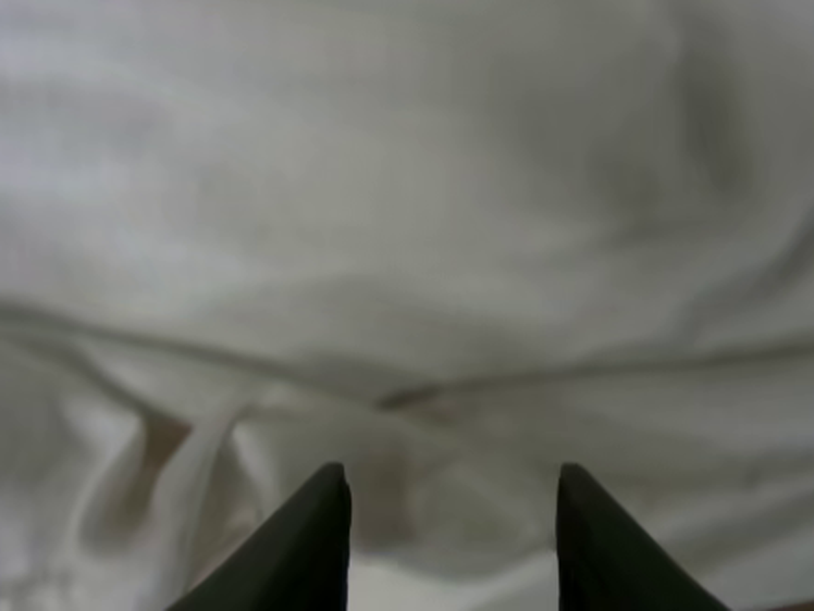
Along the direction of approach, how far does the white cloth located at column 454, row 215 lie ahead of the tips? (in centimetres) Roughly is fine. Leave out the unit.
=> 5
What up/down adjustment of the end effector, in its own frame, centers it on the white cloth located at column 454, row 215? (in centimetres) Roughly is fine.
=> up 3
